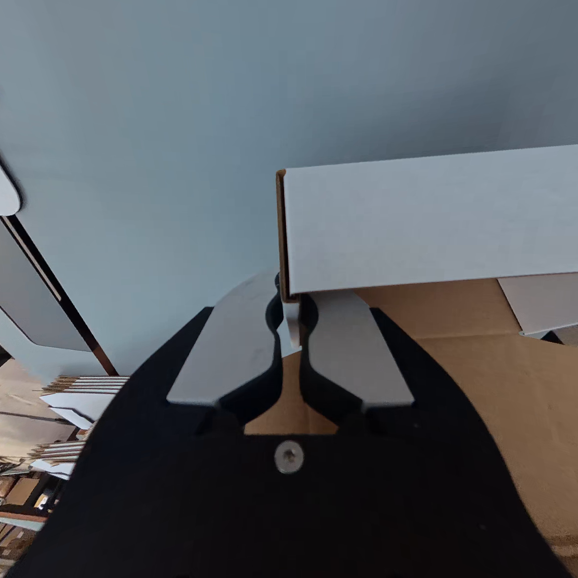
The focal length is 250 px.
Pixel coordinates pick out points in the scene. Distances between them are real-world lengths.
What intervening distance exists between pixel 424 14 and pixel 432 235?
0.15 metres

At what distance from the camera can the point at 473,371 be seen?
0.15 metres

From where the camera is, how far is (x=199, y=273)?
0.903 ft

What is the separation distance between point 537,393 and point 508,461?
43 millimetres

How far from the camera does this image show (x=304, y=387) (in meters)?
0.07

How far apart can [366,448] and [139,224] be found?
27.0cm

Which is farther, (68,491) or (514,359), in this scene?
(514,359)

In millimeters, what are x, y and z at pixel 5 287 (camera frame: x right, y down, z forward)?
(-362, -2, 319)

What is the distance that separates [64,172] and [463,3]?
310mm

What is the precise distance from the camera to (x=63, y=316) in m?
0.34

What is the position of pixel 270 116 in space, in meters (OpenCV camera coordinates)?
(-0.014, -0.124, 0.178)

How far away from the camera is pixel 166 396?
0.06 m

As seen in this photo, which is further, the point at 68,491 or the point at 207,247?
the point at 207,247

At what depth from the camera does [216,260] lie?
26.3 centimetres

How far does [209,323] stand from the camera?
87mm

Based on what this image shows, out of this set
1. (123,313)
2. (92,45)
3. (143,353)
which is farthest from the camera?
(143,353)

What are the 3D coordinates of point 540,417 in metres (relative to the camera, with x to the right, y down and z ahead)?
(0.139, 0.071, 0.137)

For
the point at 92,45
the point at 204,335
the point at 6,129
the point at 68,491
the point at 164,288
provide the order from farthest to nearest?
the point at 164,288, the point at 6,129, the point at 92,45, the point at 204,335, the point at 68,491

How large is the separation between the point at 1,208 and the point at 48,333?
0.21 meters

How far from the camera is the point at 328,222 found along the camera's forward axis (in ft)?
0.28

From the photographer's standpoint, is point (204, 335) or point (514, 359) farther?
point (514, 359)

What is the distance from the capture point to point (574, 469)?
0.411 feet

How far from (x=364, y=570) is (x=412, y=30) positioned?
230mm
